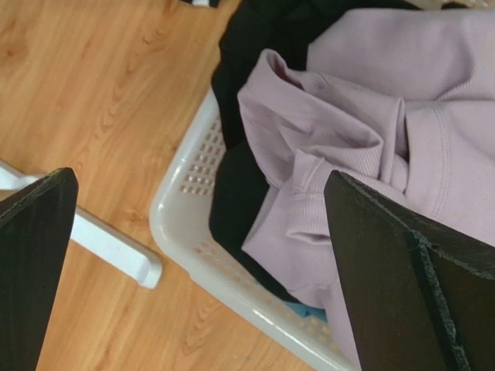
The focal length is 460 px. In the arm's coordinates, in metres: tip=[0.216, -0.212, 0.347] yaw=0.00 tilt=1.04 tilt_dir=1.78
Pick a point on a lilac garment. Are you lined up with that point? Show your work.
Lilac garment: pixel (408, 111)
Where the gripper would land, going straight down: (288, 185)
Offset right in the picture ≈ 0.076 m
Offset up in the picture ≈ 0.047 m
Picture right, in the arm's axes = (cos(yaw), sin(yaw)) = (cos(0.00), sin(0.00)) = (1.000, 0.000)
Picture up, in the arm's axes = (-sin(yaw), cos(yaw)) = (0.000, 1.000)
Move = offset right × picture right + offset up × picture up = 0.076 × (1.000, 0.000) + 0.047 × (0.000, 1.000) = (0.076, 0.047) m
New position = tip + move = (0.216, -0.212) + (0.076, 0.047) = (0.292, -0.165) m
Length of the move = √(0.076² + 0.047²) = 0.089 m
Lined up (within 0.02 m)? 0.089 ≥ 0.02, so no
